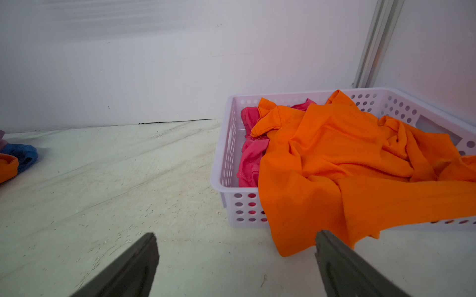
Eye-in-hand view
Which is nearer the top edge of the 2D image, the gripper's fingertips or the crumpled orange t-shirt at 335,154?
The crumpled orange t-shirt at 335,154
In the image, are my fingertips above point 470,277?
Yes
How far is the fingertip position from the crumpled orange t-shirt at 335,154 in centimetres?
About 19.8 cm
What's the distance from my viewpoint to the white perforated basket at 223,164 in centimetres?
About 20.9 cm
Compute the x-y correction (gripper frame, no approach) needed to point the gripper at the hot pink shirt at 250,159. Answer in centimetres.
Right: 1.9 cm, down: 3.4 cm
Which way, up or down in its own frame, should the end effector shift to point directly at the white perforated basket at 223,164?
Down
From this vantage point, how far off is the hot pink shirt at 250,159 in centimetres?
About 23.6 cm
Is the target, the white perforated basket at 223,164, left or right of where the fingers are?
Left
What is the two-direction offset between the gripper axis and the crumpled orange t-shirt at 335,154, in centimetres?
Right: 13.7 cm, down: 2.6 cm
